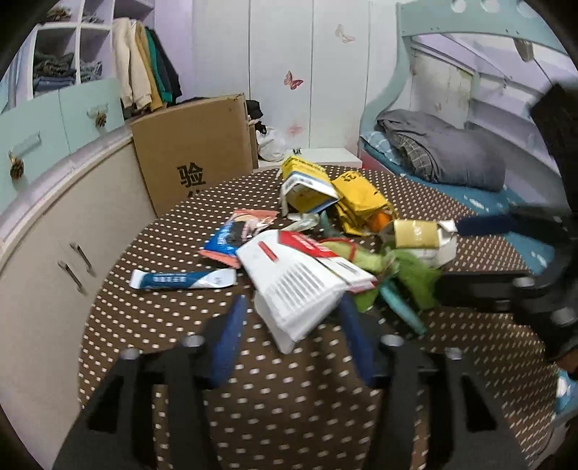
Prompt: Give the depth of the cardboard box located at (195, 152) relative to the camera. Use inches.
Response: 28.7

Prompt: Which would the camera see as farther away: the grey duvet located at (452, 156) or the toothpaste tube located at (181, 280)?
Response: grey duvet

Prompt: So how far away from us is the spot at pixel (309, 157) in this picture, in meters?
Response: 1.345

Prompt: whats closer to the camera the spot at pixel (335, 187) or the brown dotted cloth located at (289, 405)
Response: brown dotted cloth located at (289, 405)

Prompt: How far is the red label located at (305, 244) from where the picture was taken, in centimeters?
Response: 17.6

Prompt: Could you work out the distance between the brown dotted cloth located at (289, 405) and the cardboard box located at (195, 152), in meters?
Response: 0.835

